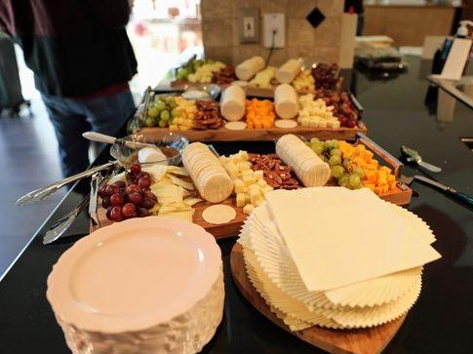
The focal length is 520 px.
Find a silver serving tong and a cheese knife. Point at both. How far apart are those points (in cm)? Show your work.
Silver serving tong: pixel (60, 184), depth ≈ 77.5 cm
Cheese knife: pixel (456, 194), depth ≈ 83.9 cm
Offset in the image plane ≈ 61.7 cm
Depth offset = 83.9 - 77.5 = 6.4 cm
Total distance = sqrt(offset in the image plane^2 + depth offset^2) = sqrt(61.7^2 + 6.4^2) = 62.0 cm
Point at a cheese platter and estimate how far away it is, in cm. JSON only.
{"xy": [241, 180], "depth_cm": 80.1}
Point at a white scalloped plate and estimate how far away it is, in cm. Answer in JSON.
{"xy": [135, 275], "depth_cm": 56.3}
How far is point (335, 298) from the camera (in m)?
0.550
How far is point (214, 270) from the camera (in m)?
0.559
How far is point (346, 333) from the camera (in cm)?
58.2
